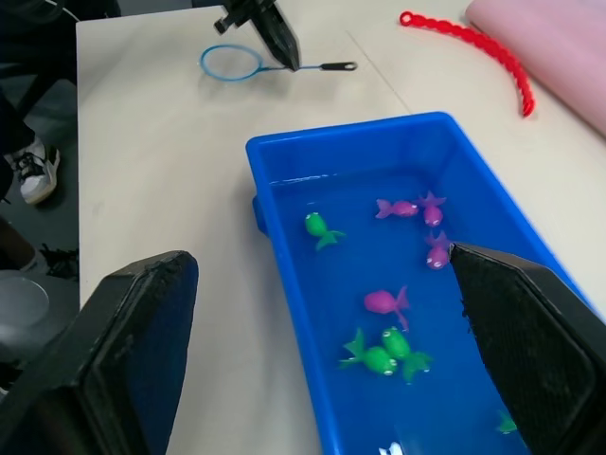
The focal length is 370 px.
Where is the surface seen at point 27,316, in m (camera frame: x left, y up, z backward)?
(0.274, -0.091, -0.365)

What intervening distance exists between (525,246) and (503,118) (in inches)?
10.69

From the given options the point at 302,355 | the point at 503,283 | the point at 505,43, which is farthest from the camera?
the point at 505,43

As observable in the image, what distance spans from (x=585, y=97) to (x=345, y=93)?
0.983 feet

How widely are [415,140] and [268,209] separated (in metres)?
0.166

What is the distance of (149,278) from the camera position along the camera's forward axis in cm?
7.3

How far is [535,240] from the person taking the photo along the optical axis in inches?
10.48

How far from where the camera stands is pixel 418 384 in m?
0.261

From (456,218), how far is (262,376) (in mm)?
215

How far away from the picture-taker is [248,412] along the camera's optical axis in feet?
0.855

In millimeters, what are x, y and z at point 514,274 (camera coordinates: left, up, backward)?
(-41, -10, -72)

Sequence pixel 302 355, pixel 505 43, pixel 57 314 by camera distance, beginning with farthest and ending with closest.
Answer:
pixel 505 43, pixel 57 314, pixel 302 355

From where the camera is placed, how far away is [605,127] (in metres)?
0.445

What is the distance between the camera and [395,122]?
0.324 metres

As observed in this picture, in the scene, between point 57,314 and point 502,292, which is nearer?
point 502,292

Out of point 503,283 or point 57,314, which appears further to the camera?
point 57,314

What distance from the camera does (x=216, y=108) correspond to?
438 millimetres

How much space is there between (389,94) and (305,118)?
0.416 feet

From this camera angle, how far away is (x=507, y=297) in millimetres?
73

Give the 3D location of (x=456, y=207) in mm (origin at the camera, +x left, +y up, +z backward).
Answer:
(-139, 16, -335)

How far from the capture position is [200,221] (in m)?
0.346

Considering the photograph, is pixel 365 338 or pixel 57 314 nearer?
pixel 365 338

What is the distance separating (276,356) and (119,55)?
45.4 centimetres
